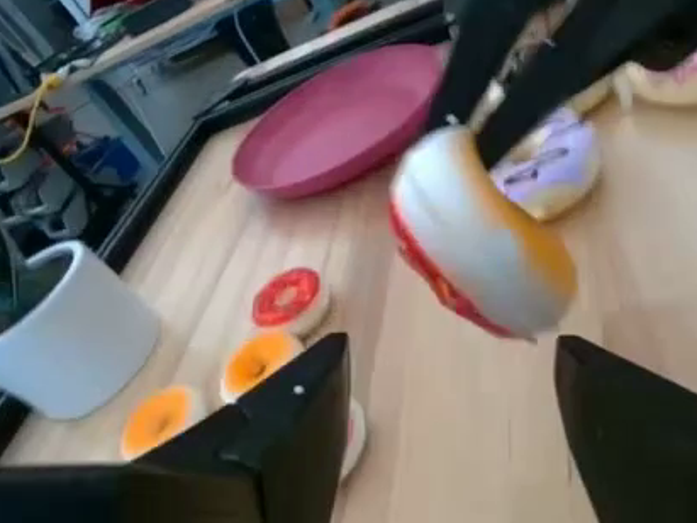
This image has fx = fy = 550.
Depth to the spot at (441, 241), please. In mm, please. Looks like 95 millimeters.
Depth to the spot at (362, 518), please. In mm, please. Looks like 218 millimeters.
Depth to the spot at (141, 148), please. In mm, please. Looks like 2886 millimeters.
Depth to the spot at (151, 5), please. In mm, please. Looks like 2003 millimeters.
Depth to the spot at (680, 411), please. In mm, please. Looks like 67 millimeters.
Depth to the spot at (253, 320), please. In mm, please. Looks like 322 millimeters.
